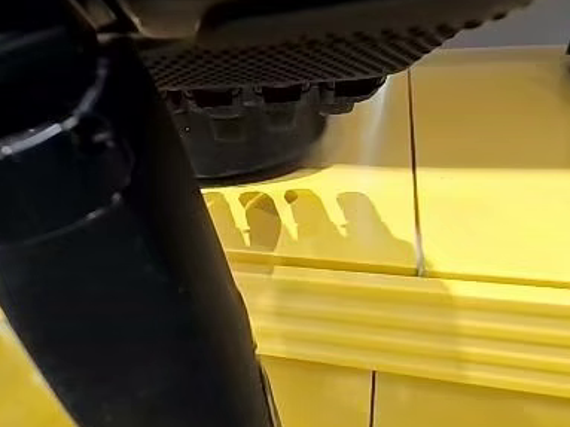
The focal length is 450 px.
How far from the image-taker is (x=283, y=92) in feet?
0.372

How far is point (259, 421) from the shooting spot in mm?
72

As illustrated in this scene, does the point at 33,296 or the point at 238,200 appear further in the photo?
the point at 238,200

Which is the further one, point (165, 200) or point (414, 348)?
point (414, 348)

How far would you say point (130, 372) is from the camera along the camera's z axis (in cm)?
5.9

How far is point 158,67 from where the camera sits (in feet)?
0.241

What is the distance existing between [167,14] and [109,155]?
0.062 ft

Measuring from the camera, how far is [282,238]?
0.194 m

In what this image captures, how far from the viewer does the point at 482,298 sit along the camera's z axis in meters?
0.163

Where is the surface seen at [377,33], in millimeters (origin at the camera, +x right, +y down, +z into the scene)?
(12, -25, 66)

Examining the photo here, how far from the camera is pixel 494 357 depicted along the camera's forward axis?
6.59 inches

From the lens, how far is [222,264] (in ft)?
0.218

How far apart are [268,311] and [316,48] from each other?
12.7 centimetres

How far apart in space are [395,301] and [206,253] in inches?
4.79

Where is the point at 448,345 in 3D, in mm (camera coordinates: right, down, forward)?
(60, 49, 169)

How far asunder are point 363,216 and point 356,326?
54mm

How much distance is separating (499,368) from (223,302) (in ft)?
0.464

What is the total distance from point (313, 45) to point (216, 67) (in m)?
0.017

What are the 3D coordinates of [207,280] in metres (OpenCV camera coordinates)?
(-0.011, 0.009, 0.061)

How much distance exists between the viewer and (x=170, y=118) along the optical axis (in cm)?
6.3

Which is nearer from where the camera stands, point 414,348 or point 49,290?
point 49,290
